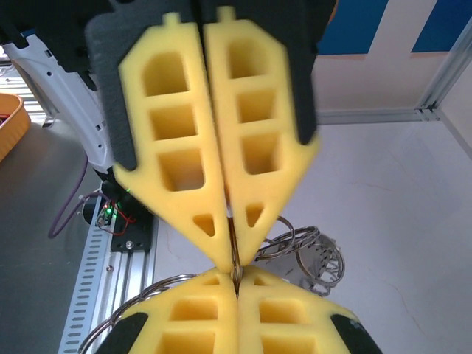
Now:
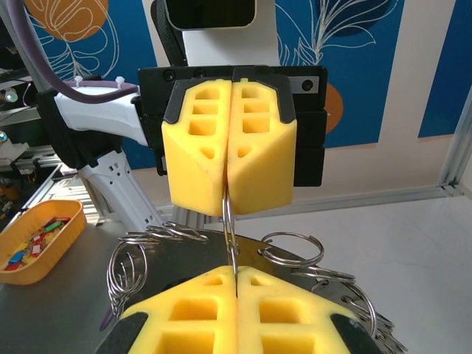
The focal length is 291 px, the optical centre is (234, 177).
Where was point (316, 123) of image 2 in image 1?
moved
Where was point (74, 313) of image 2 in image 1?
[22, 219]
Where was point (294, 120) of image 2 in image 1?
moved
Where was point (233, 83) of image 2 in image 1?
moved
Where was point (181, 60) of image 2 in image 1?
moved
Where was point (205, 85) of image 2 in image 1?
moved
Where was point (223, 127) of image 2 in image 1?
moved
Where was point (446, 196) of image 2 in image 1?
[422, 120]
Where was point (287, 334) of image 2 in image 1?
on the gripper
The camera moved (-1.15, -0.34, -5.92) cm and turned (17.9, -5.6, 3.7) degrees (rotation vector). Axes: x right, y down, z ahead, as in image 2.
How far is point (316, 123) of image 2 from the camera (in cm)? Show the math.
In image 1: it moved, so can't triangulate
Estimated depth ≈ 15.9 cm
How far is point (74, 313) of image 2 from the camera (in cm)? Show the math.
In image 1: (22, 219)
Lens distortion: small
Without the rotation = (22, 219) rotated by (-17.9, 5.6, -3.7) degrees = (50, 327)
Disparity in x = 50 - 74 = -24 px
Pixels from centre = 50 - 234 = -184 px
Depth = (focal length · move right - pixels from centre · move ahead) / disparity = (291 · (-1.15) - (-184) · (-5.92)) / (-24) = (-334.65 - 1089.28) / (-24) = -1423.93 / (-24) = 59.3 cm
